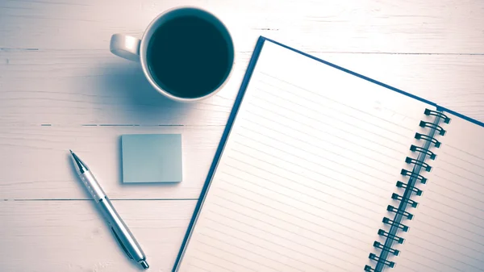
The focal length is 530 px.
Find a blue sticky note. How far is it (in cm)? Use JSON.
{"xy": [152, 157], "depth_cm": 54.3}
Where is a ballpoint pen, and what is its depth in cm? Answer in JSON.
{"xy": [110, 213], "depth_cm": 54.1}
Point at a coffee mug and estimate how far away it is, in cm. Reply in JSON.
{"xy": [181, 52], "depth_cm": 50.0}
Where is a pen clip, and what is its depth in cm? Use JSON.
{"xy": [121, 244], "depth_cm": 54.4}
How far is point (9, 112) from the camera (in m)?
0.545
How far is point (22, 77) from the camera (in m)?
0.544
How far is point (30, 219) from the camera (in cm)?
54.8
